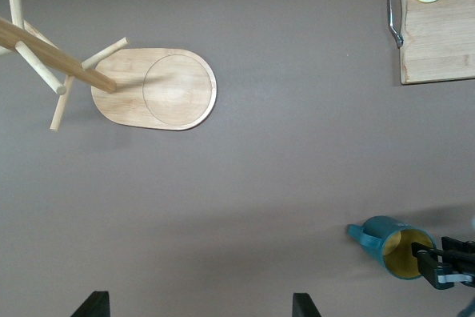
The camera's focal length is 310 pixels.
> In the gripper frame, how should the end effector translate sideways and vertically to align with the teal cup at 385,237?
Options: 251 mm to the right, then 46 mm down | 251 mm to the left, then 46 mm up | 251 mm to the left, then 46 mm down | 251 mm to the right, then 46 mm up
251 mm to the right, then 46 mm down
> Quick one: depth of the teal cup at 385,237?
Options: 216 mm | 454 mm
454 mm
